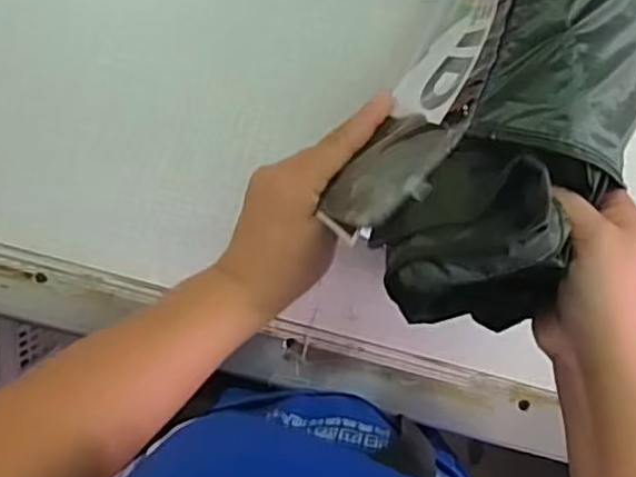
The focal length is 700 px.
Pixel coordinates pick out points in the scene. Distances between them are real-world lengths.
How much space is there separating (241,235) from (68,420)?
0.435 feet

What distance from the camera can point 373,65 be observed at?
543mm

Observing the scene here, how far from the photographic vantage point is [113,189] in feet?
1.758

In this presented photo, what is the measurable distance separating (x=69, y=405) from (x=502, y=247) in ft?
0.709

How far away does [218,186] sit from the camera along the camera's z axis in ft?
1.741

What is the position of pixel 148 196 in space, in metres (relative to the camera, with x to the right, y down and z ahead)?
(-0.124, -0.034, 0.535)

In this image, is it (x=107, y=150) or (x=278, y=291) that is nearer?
(x=278, y=291)

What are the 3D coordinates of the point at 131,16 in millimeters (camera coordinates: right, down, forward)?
(-139, -170, 533)

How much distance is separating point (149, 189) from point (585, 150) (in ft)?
1.070

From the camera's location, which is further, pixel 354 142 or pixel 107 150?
pixel 107 150

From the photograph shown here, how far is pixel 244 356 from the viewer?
53.2cm

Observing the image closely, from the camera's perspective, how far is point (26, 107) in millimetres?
535

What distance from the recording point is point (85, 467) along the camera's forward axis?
34.9 centimetres

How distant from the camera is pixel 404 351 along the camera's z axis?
54.9 cm

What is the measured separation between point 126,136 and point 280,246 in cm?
19.9

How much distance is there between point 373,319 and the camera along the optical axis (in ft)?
1.791

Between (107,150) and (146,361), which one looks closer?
(146,361)

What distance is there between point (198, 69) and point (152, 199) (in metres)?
0.103

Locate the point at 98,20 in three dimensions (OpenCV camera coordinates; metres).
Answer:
(-0.164, -0.167, 0.535)

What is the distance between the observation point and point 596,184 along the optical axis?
0.352m

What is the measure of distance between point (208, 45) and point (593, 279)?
13.23 inches
